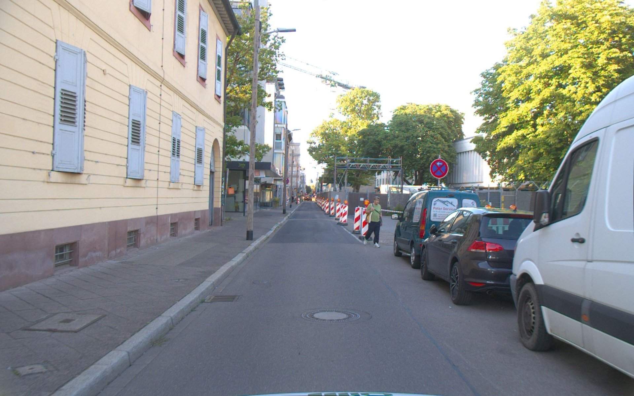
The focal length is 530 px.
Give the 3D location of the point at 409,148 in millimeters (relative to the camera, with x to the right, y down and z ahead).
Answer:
(11455, -5796, 69737)

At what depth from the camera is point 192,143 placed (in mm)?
18610

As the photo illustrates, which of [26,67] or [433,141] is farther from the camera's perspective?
[433,141]

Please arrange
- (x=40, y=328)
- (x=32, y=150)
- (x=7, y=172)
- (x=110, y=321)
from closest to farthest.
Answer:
1. (x=40, y=328)
2. (x=110, y=321)
3. (x=7, y=172)
4. (x=32, y=150)

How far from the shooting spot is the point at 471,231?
8042 millimetres

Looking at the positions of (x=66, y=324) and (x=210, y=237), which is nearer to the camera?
(x=66, y=324)

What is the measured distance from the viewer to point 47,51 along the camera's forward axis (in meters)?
8.33

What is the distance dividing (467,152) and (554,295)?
68.2 m

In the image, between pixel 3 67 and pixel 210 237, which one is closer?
pixel 3 67

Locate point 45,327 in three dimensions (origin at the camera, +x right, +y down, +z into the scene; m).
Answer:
(-2.88, 1.32, 5.56)

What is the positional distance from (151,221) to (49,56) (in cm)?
616

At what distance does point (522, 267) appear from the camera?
243 inches

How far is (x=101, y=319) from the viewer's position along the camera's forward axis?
6.09 m

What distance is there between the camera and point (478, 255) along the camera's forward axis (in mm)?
7669

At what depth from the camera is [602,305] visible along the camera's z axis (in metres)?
4.33

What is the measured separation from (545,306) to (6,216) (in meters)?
6.90

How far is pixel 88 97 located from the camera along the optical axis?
993 centimetres

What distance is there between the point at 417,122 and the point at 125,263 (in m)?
64.5

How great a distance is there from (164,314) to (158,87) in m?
9.19

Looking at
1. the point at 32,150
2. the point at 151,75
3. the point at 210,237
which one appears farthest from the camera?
the point at 210,237

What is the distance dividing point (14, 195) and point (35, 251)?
1032mm

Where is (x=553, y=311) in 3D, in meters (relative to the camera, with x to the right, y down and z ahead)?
(2.30, 1.10, 5.30)

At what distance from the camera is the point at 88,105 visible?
9.93 meters
